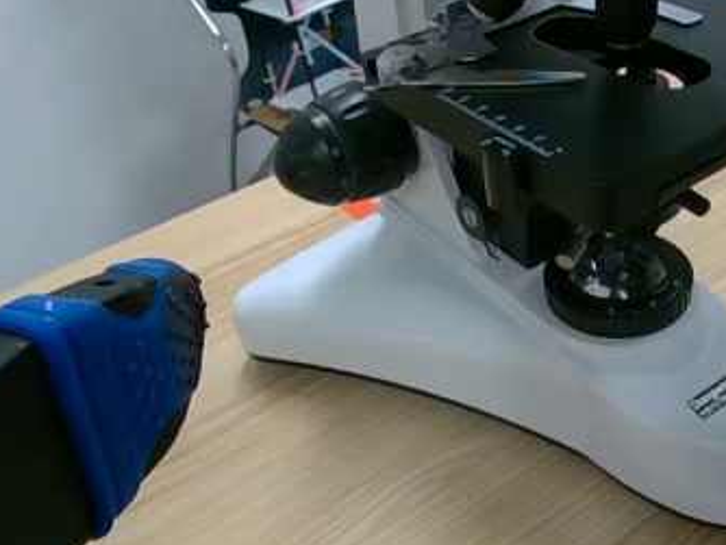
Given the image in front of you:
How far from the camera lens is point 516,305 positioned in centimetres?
37.9

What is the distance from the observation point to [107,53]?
1493 millimetres

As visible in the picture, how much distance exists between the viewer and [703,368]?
0.34 meters

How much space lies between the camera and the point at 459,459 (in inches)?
15.91

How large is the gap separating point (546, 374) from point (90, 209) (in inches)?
51.38

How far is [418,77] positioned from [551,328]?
125 millimetres

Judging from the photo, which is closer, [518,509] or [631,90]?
[631,90]

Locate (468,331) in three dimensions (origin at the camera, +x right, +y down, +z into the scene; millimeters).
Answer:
(49, 27, 393)

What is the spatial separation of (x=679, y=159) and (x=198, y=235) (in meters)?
0.41

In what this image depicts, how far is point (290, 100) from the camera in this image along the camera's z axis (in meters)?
1.41

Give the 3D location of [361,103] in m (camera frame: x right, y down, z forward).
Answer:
(0.001, -0.075, 0.389)

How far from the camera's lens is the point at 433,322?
15.95 inches

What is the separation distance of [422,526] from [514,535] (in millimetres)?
41

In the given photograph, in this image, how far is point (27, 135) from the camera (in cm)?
144.2

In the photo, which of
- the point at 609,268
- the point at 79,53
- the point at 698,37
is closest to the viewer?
the point at 698,37

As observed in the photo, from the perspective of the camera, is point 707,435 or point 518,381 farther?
point 518,381

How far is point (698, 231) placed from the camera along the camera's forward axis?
0.51 metres

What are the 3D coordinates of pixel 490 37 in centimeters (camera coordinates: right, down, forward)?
(4.9, -9.0, 32.8)

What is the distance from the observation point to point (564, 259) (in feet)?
1.21

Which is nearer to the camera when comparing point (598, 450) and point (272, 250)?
point (598, 450)

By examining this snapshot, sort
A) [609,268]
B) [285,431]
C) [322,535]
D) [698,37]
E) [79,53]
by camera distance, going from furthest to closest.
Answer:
[79,53]
[285,431]
[322,535]
[609,268]
[698,37]

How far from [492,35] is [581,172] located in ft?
0.34

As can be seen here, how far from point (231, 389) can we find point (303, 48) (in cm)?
99.9
